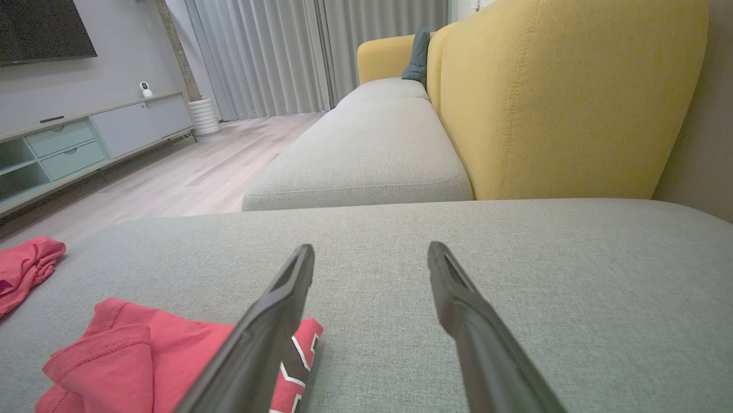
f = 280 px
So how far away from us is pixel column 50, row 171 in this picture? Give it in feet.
5.5
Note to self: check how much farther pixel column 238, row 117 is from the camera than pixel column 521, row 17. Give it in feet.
11.3
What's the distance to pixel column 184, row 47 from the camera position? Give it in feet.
10.3
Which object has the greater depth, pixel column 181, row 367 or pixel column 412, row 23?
pixel column 412, row 23
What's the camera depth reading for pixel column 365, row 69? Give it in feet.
8.5
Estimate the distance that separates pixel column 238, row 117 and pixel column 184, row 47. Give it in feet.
3.1
